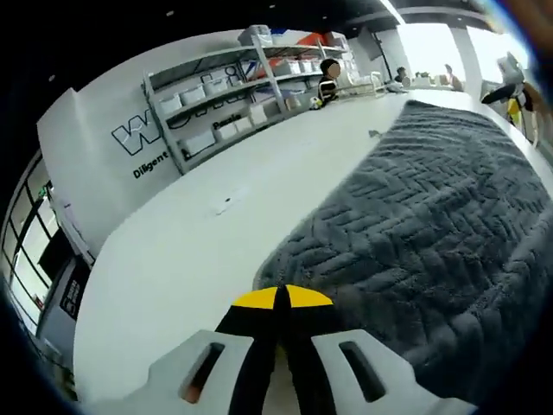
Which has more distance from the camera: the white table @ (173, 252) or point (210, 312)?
Of point (210, 312) and the white table @ (173, 252), the one farther from the camera is the white table @ (173, 252).
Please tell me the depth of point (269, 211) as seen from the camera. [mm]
Looking through the camera, point (269, 211) is about 224 mm away.
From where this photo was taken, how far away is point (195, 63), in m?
Seen from the camera, point (195, 63) lies at a depth of 1.532 m.
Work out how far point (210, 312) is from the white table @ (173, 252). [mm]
Taking depth into account, point (210, 312) and the white table @ (173, 252) are 142 mm apart.
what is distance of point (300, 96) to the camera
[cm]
Point (300, 96) lies at roughly 262.0 cm from the camera.
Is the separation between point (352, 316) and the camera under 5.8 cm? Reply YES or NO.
NO
